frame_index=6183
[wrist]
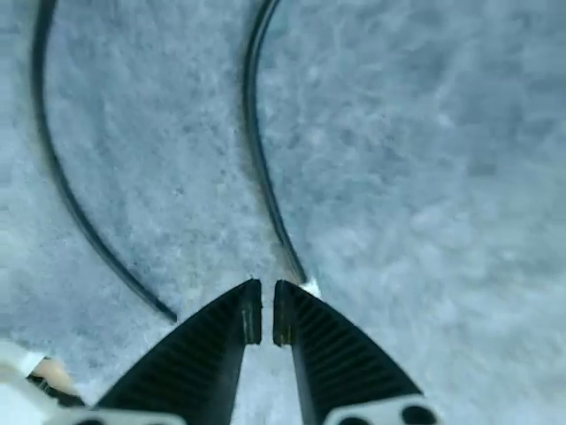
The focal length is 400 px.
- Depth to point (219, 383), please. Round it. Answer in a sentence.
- Point (219, 383) is at a depth of 9 centimeters.
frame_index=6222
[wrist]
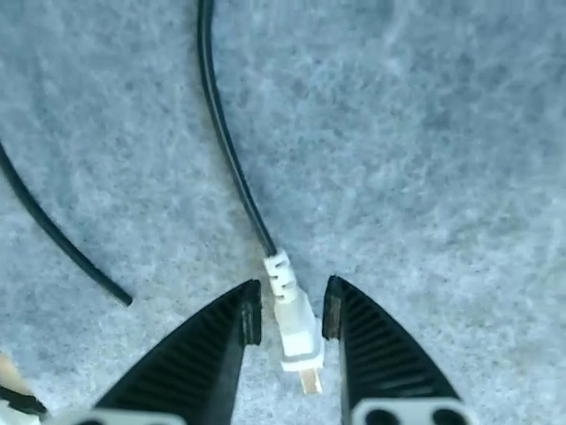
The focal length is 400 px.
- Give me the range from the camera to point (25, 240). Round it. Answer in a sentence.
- Seen from the camera, point (25, 240) lies at a depth of 15 centimeters.
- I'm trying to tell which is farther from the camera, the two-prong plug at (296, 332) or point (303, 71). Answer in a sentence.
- Of the pair the two-prong plug at (296, 332) and point (303, 71), the one farther out is the two-prong plug at (296, 332).
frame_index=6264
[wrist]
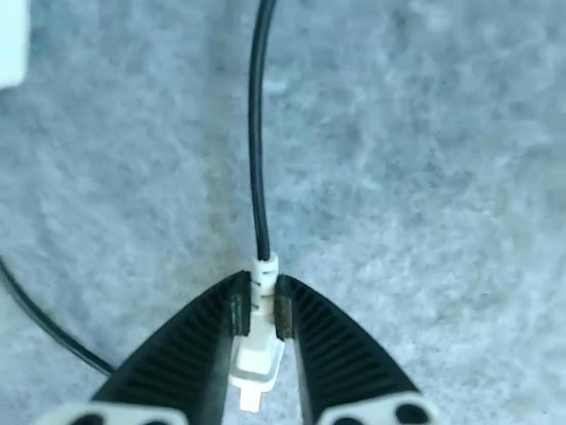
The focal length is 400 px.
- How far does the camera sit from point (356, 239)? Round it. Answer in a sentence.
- Point (356, 239) appears at a camera distance of 12 centimeters.
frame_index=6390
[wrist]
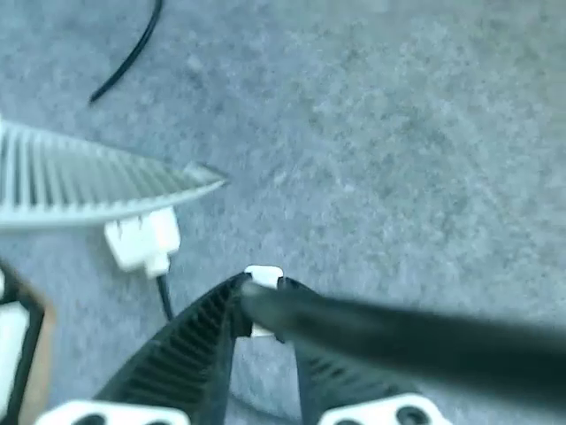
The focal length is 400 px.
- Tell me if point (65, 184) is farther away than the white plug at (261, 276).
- Nope
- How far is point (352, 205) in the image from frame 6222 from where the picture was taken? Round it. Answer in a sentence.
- By my estimate, point (352, 205) in the image from frame 6222 is 13 centimeters from the camera.
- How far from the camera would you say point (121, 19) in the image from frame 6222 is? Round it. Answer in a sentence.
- Measured from the camera, point (121, 19) in the image from frame 6222 is 11 centimeters away.
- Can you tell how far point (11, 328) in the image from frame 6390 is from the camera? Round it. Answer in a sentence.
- Seen from the camera, point (11, 328) in the image from frame 6390 lies at a depth of 20 centimeters.
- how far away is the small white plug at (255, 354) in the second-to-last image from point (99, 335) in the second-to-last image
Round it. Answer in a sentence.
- A straight line from point (99, 335) in the second-to-last image to the small white plug at (255, 354) in the second-to-last image would be 6 centimeters long.
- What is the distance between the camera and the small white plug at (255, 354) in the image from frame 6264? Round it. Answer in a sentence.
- Looking through the camera, the small white plug at (255, 354) in the image from frame 6264 is about 13 centimeters away.
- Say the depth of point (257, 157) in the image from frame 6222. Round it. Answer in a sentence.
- Point (257, 157) in the image from frame 6222 sits 12 centimeters from the camera.
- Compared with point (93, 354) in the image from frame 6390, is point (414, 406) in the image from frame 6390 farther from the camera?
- Nope
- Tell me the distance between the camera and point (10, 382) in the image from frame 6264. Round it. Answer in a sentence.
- From where the picture was taken, point (10, 382) in the image from frame 6264 is about 17 centimeters away.
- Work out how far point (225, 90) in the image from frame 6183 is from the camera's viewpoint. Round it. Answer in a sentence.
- The image puts point (225, 90) in the image from frame 6183 at a depth of 11 centimeters.
